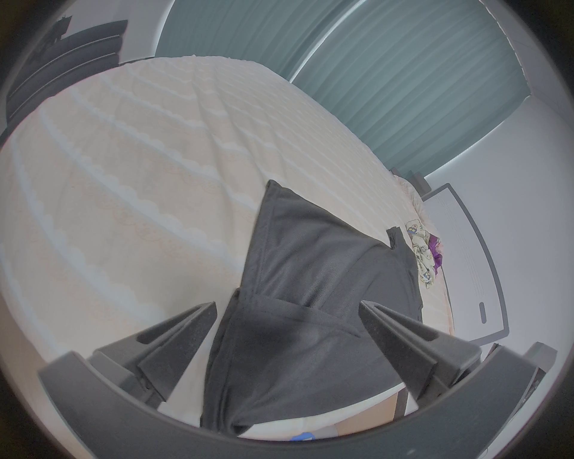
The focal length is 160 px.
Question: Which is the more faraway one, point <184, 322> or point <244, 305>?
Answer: Point <244, 305>

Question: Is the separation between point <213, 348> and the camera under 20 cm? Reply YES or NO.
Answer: YES

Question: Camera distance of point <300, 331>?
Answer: 14.1 cm

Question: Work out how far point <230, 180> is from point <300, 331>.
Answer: 19.5 cm

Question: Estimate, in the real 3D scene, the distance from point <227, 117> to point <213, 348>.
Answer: 33.8 cm

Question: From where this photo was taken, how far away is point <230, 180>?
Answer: 19.0 cm

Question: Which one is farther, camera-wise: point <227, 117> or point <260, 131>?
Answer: Point <260, 131>

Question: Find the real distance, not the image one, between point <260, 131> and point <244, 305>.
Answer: 31.5 cm

